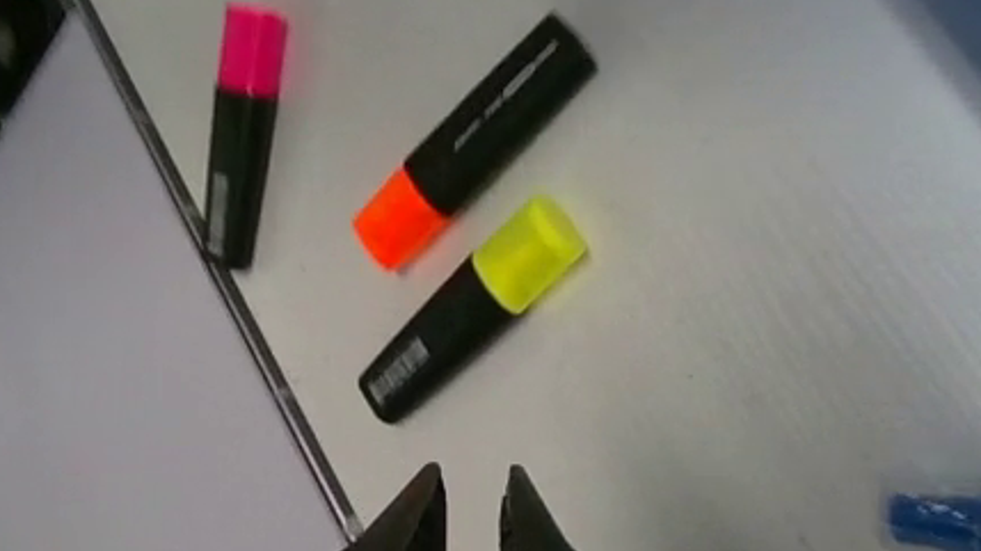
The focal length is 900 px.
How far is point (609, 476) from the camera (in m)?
0.302
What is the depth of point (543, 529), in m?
0.115
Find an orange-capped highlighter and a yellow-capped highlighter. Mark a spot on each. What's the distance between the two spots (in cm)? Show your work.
Orange-capped highlighter: at (543, 74), depth ≈ 28.7 cm
Yellow-capped highlighter: at (527, 257), depth ≈ 29.4 cm
Gap in the image plane ≈ 5.8 cm
Depth gap = 29.4 - 28.7 = 0.7 cm
Distance = √(gap in the image plane² + depth gap²) = √(5.8² + 0.7²) = 5.8 cm
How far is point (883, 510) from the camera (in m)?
0.256
